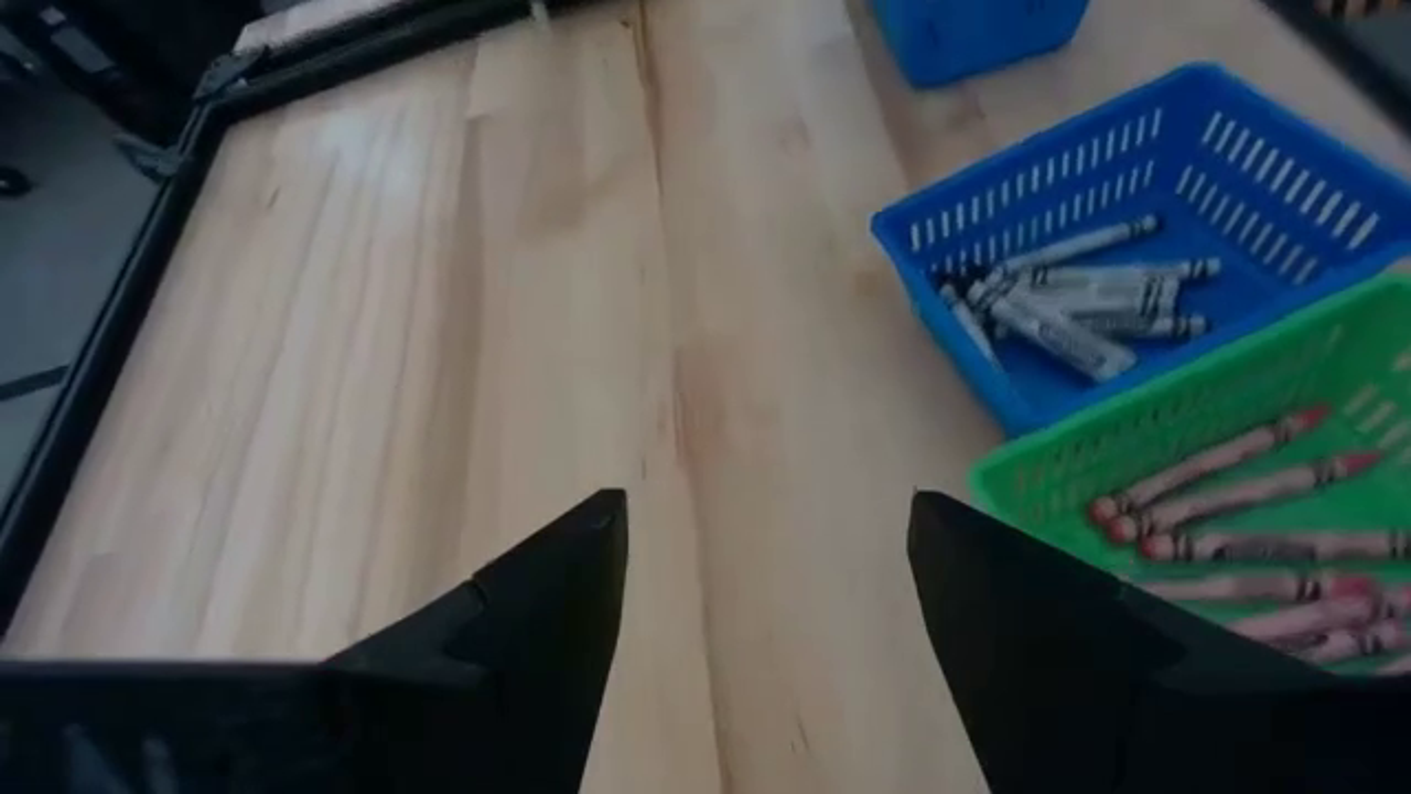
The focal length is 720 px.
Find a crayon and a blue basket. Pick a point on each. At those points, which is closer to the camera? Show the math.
Crayon: at (1282, 431), depth ≈ 24.9 cm
Blue basket: at (1193, 153), depth ≈ 30.1 cm
Comparison: 24.9 < 30.1
Answer: crayon
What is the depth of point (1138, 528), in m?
0.245
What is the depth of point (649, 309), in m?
0.373
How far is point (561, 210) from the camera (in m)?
0.437
